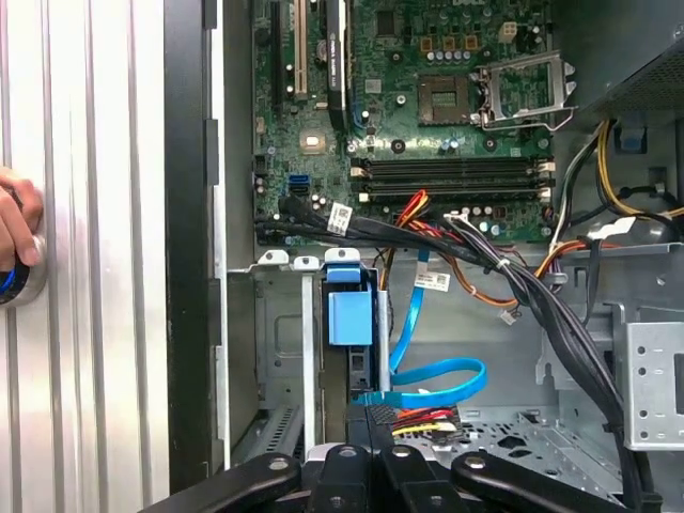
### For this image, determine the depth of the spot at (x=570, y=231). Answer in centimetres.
35.2 centimeters

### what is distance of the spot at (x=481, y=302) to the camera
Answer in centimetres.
36.0 centimeters

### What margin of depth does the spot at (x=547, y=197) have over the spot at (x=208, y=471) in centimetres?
14.6 centimeters

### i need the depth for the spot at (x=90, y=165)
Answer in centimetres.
37.9 centimeters

